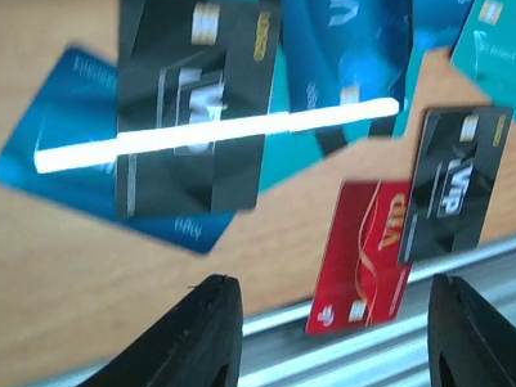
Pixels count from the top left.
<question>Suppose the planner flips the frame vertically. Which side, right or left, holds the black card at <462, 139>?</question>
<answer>right</answer>
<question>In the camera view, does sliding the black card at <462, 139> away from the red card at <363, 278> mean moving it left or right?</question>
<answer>right</answer>
